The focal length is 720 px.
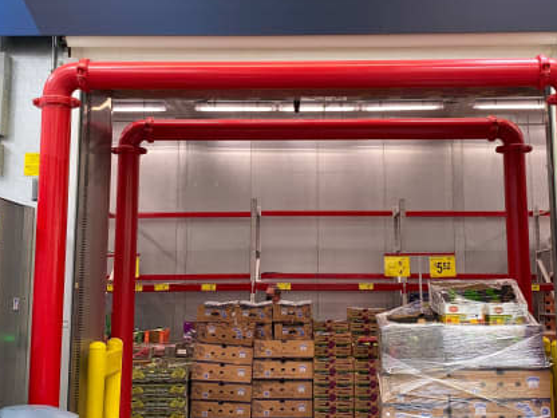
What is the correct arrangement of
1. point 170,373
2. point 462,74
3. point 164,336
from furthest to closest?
point 164,336, point 170,373, point 462,74

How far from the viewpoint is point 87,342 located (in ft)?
18.1

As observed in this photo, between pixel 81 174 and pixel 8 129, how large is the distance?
24.1 inches

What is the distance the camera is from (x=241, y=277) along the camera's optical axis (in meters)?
12.0

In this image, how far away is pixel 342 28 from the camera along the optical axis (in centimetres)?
511

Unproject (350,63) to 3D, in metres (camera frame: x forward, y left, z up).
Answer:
(4.63, -0.47, 0.94)

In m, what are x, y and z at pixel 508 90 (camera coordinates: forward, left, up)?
(5.19, -1.69, 0.87)

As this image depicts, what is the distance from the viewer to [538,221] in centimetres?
1212

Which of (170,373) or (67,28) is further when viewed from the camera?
(170,373)

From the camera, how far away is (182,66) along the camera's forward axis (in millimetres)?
4709

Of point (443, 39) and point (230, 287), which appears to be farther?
point (230, 287)

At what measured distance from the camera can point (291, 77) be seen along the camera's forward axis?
463 centimetres

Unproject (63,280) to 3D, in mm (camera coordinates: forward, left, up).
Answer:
(4712, 1365, -452)

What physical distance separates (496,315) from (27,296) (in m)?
3.27

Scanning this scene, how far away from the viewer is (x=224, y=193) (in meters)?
12.6

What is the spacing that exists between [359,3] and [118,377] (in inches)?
134

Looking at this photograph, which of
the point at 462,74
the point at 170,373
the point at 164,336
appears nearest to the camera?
the point at 462,74

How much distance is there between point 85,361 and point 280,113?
23.7 ft

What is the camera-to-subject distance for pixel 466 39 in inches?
201

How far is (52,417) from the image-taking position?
12.9ft

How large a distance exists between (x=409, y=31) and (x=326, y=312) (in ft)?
25.8

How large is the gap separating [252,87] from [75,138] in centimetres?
144

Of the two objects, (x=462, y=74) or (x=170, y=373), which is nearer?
(x=462, y=74)
